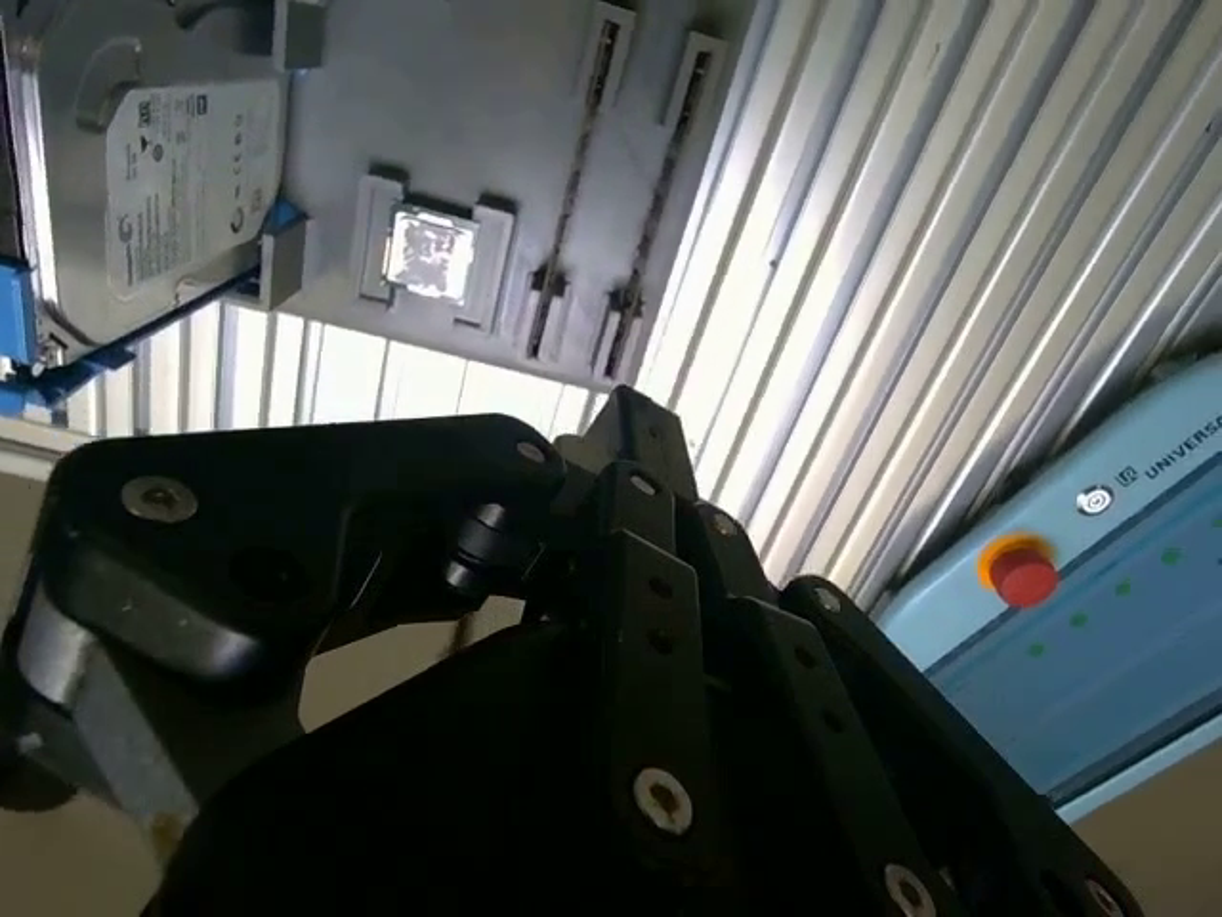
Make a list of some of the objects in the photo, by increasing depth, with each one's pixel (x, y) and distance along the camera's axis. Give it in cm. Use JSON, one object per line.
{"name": "silver hard drive", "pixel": [144, 138], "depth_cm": 21.6}
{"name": "silver computer chip", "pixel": [428, 255], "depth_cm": 32.3}

